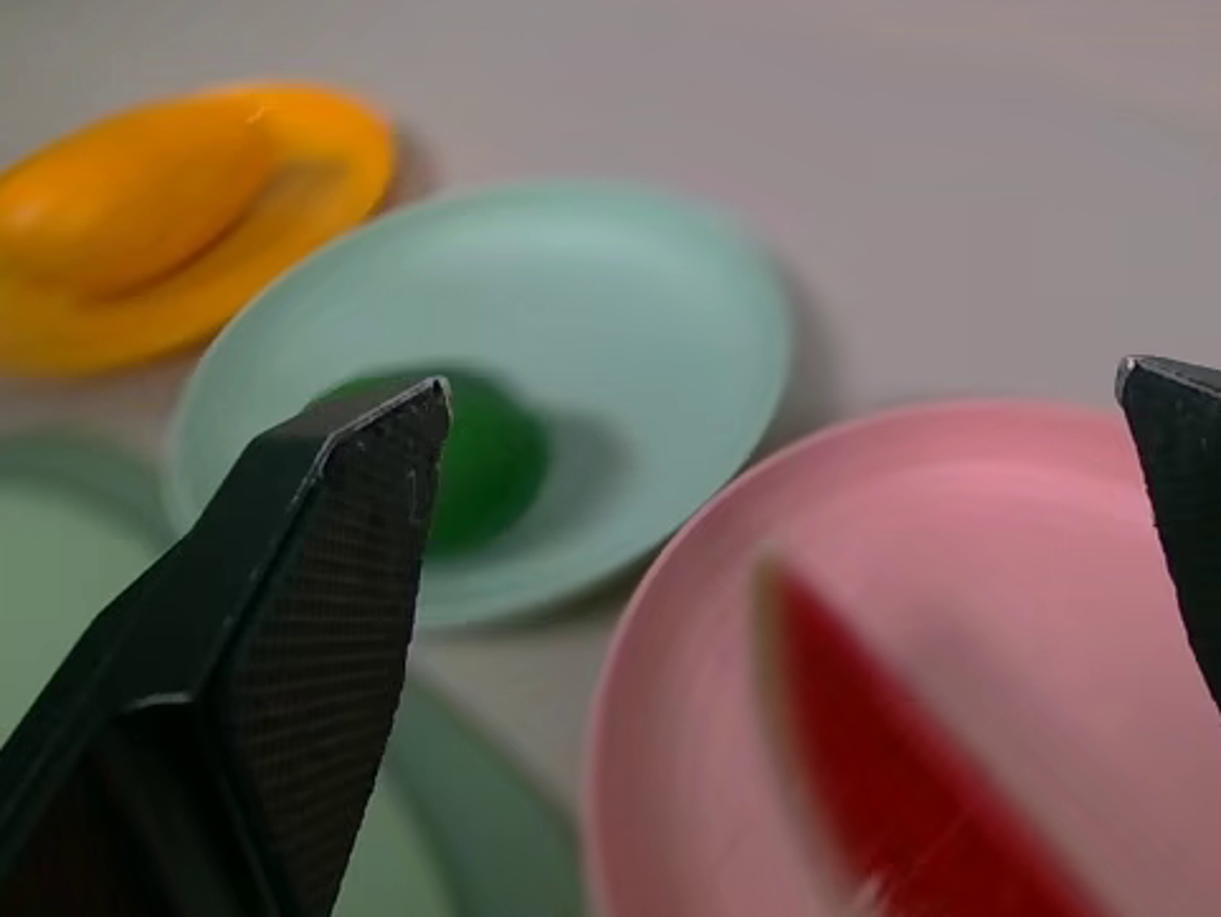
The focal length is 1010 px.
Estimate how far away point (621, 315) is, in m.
0.354
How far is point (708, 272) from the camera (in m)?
0.351
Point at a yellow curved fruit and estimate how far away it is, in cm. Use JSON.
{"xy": [132, 196], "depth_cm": 41.5}
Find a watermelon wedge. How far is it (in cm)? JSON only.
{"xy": [930, 857], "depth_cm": 20.0}
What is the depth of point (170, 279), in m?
0.401
